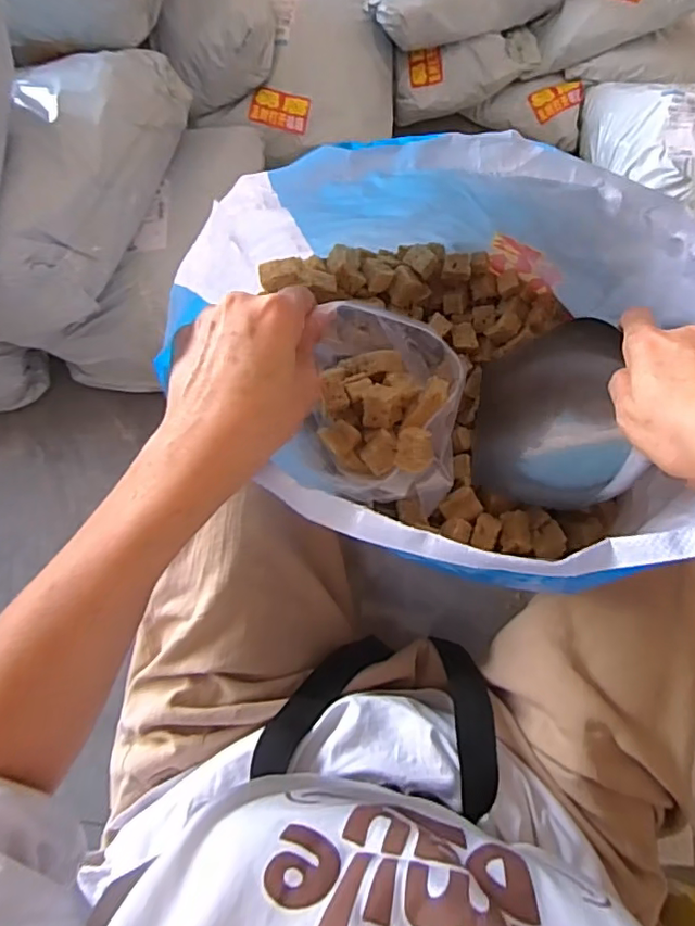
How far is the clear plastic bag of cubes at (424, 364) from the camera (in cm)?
39.4
